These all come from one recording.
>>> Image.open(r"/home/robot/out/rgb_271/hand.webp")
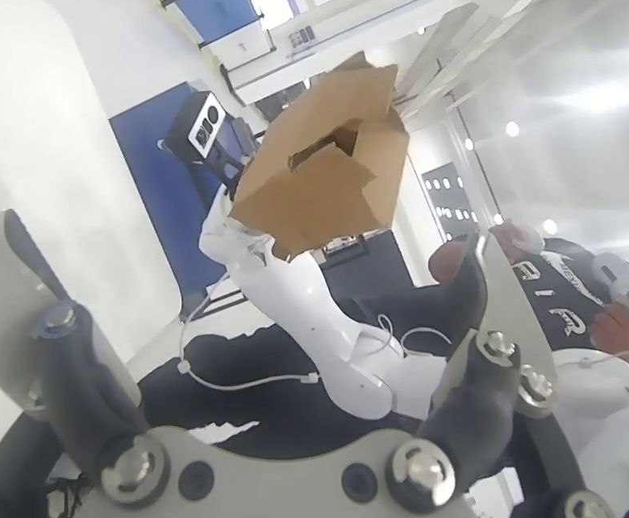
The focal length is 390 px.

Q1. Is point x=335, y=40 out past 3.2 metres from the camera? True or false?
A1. True.

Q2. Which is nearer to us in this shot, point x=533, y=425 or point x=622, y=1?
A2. It looks like point x=533, y=425 is nearer.

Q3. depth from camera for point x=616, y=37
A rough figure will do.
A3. It's about 4.7 metres away.

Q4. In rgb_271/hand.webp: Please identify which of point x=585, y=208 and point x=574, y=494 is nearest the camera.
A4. That's point x=574, y=494.

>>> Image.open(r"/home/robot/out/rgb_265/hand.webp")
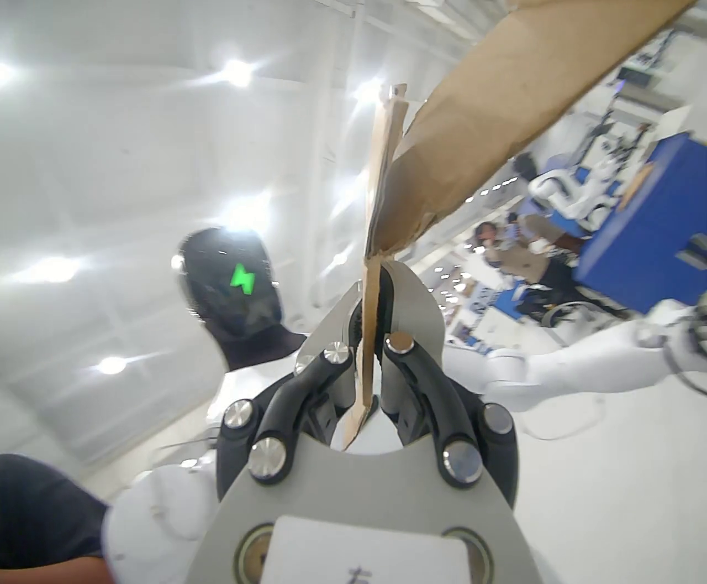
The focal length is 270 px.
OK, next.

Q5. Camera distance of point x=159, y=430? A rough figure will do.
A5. Around 4.4 metres.

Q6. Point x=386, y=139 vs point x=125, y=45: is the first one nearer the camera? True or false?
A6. True.

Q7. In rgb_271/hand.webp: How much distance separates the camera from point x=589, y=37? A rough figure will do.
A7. The depth is 5.0 metres.

